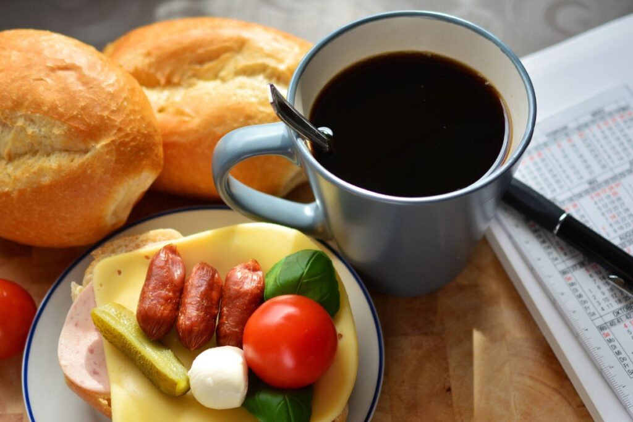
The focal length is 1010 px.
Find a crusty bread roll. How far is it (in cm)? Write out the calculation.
Position in the image: (210, 95)
Endpoints: (182, 19), (259, 189)
Size in the image = √((259 - 182)² + (189 - 19)²) = 187 px
Real size ≈ 8.9 cm
Distance = focal length · real size / size in the image = 1010 · 8.9 / 187 = 48.1 cm
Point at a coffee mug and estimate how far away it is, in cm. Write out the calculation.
Position in the image: (369, 215)
Endpoints: (314, 233), (501, 44)
Size in the image = √((501 - 314)² + (233 - 44)²) = 266 px
Real size ≈ 10.9 cm
Distance = focal length · real size / size in the image = 1010 · 10.9 / 266 = 41.4 cm
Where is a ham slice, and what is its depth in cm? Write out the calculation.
Position in the image: (83, 346)
Endpoints: (80, 293), (89, 391)
Size in the image = √((89 - 80)² + (391 - 293)²) = 98 px
Real size ≈ 4.1 cm
Distance = focal length · real size / size in the image = 1010 · 4.1 / 98 = 42.3 cm
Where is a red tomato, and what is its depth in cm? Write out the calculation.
Position in the image: (290, 341)
Endpoints: (256, 373), (324, 309)
Size in the image = √((324 - 256)² + (373 - 309)²) = 93 px
Real size ≈ 3.6 cm
Distance = focal length · real size / size in the image = 1010 · 3.6 / 93 = 39.1 cm
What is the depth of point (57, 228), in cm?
45.3
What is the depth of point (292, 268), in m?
0.411
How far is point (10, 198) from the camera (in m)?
0.443
